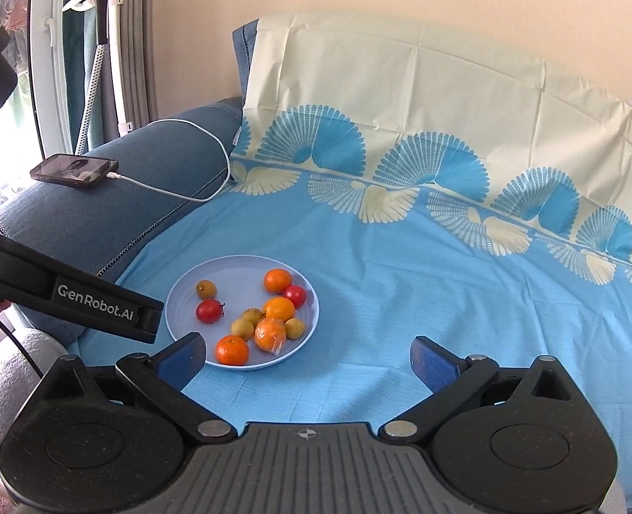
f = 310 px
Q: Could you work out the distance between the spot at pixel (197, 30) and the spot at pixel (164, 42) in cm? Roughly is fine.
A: approximately 14 centimeters
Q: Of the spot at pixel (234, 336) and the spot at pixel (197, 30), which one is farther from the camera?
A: the spot at pixel (197, 30)
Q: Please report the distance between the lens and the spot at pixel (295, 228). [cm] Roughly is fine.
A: approximately 56 centimeters
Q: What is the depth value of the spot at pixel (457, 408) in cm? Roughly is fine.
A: approximately 6 centimeters
